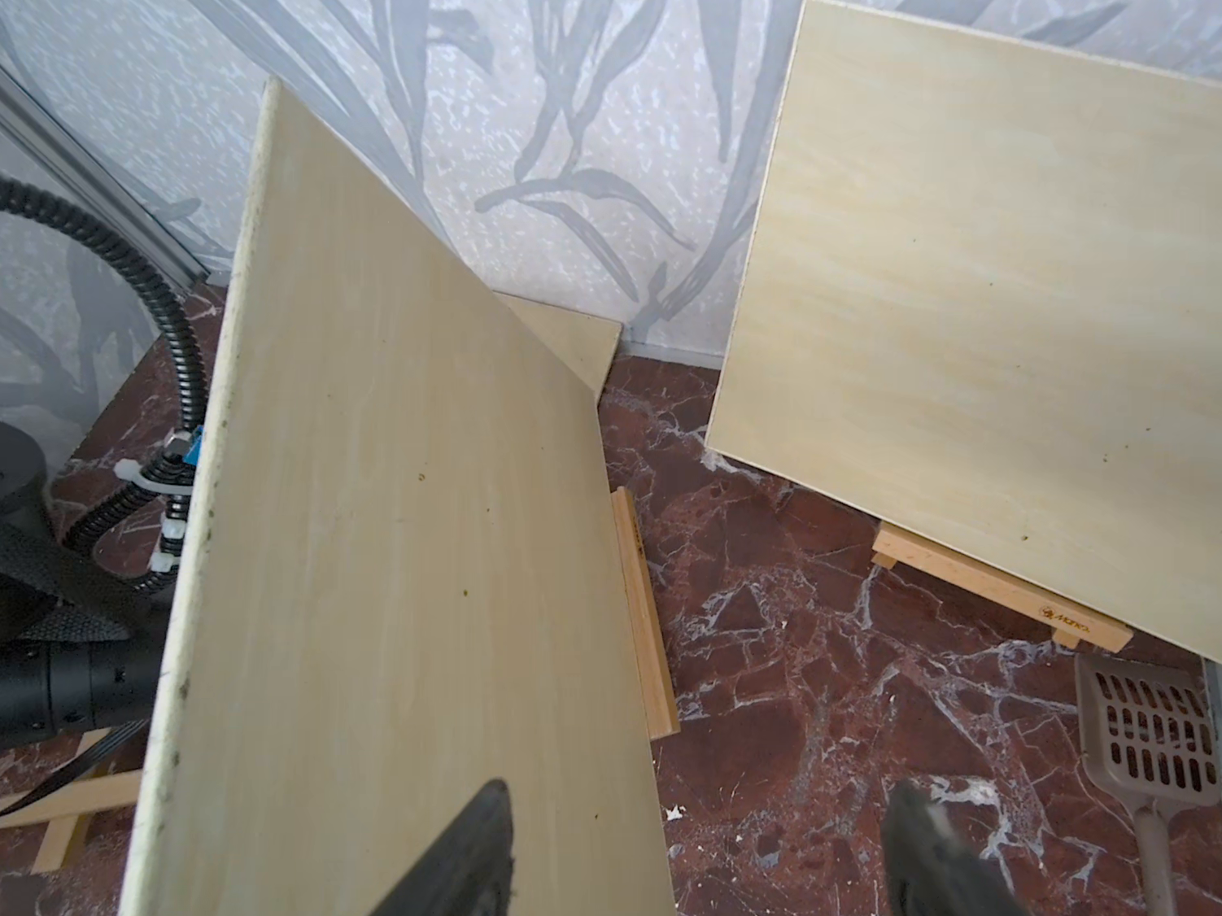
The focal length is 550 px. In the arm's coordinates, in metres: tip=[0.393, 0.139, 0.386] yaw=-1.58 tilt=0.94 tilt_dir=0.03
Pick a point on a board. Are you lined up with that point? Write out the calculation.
Board: pixel (1115, 337)
Where the gripper would land, going straight down: (721, 798)
Error right in the picture ≈ 0.249 m
Error up in the picture ≈ 0.237 m
Picture right, in the arm's axes = (cos(yaw), sin(yaw)) = (cos(-1.58), sin(-1.58)) = (-0.009, -1.000)
Picture up, in the arm's axes = (-sin(yaw), cos(yaw)) = (1.000, -0.009)
Move = error right × picture right + error up × picture up = 0.249 × (-0.009, -1.000) + 0.237 × (1.000, -0.009) = (0.235, -0.251) m
Target = tip + move = (0.393, 0.139) + (0.235, -0.251) = (0.628, -0.112) m
Distance to move = √(0.235² + (-0.251)²) = 0.344 m
Lined up (within 0.02 m)? 0.344 ≥ 0.02, so no
